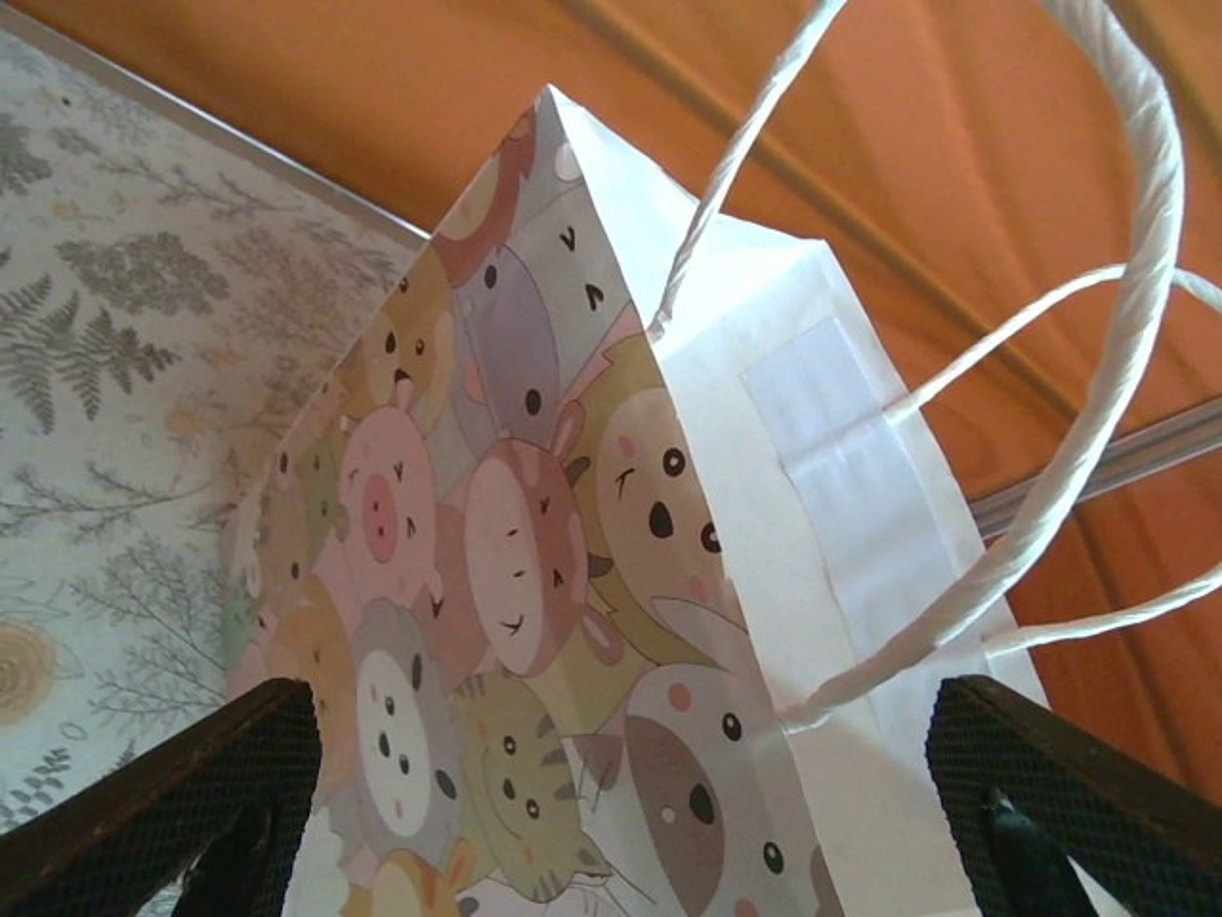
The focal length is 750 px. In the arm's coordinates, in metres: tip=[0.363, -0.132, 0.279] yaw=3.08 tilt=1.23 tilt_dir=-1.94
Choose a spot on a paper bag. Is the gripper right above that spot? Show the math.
Paper bag: at (489, 543)
Going straight down, the gripper lands at: (128, 906)
Error right in the picture ≈ 0.013 m
Error up in the picture ≈ 0.060 m
Picture right, in the arm's axes = (cos(yaw), sin(yaw)) = (cos(3.08), sin(3.08)) = (-0.998, 0.062)
Picture up, in the arm's axes = (-sin(yaw), cos(yaw)) = (-0.062, -0.998)
Move = error right · picture right + error up · picture up = 0.013 · (-0.998, 0.062) + 0.060 · (-0.062, -0.998) = (-0.017, -0.059) m
Goal = tip + move = (0.363, -0.132) + (-0.017, -0.059) = (0.346, -0.191) m
Distance to move = √((-0.017)² + (-0.059)²) = 0.061 m
Lined up (within 0.02 m)? 0.061 ≥ 0.02, so no
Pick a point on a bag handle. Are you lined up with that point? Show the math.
Bag handle: at (1138, 90)
Going straight down, the gripper lands at: (128, 906)
Error right in the picture ≈ 0.000 m
Error up in the picture ≈ 0.042 m
Picture right, in the arm's axes = (cos(yaw), sin(yaw)) = (cos(3.08), sin(3.08)) = (-0.998, 0.062)
Picture up, in the arm's axes = (-sin(yaw), cos(yaw)) = (-0.062, -0.998)
Move = error right · picture right + error up · picture up = 0.000 · (-0.998, 0.062) + 0.042 · (-0.062, -0.998) = (-0.003, -0.042) m
Goal = tip + move = (0.363, -0.132) + (-0.003, -0.042) = (0.360, -0.174) m
Distance to move = √((-0.003)² + (-0.042)²) = 0.042 m
Lined up (within 0.02 m)? 0.042 ≥ 0.02, so no
